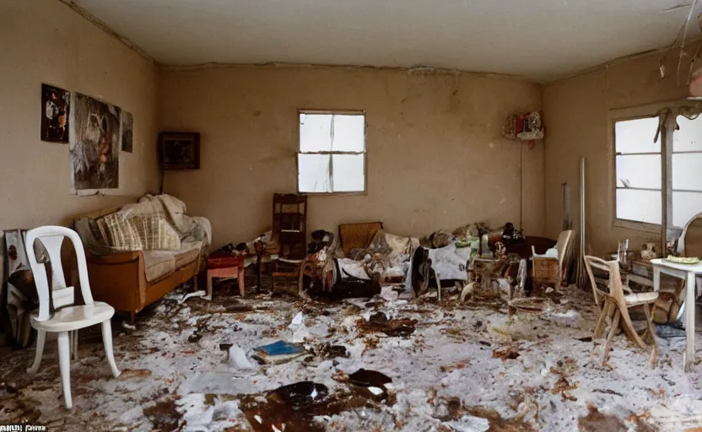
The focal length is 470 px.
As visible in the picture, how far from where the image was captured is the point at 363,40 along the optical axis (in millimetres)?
5285

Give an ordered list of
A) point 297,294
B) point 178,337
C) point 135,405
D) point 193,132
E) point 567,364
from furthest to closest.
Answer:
point 193,132, point 297,294, point 178,337, point 567,364, point 135,405

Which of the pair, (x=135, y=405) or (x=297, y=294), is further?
(x=297, y=294)

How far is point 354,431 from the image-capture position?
2523mm

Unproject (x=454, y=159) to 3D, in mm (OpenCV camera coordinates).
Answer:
(1533, -845, 6938)

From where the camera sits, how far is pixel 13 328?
11.6 ft

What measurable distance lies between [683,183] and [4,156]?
6.47 meters

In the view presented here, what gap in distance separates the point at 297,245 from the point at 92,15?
3.44m

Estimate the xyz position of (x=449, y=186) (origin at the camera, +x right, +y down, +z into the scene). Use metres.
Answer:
(1.46, -0.43, 6.94)

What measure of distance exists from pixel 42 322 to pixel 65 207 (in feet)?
5.73

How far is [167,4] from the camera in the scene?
13.6 feet

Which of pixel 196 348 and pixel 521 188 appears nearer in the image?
pixel 196 348

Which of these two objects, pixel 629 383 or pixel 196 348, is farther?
pixel 196 348

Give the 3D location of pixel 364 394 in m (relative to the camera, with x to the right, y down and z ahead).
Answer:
(0.08, 1.12, 2.94)

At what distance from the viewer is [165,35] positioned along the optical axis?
16.6 feet

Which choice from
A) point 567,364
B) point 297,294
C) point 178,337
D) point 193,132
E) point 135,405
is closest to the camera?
point 135,405

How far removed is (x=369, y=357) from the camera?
3.56m

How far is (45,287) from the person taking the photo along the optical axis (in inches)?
114

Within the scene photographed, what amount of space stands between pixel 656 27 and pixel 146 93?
581cm

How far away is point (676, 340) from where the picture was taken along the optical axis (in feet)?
12.5

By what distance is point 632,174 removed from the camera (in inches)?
228

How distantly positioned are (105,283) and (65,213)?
844 millimetres

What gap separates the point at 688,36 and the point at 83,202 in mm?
6416
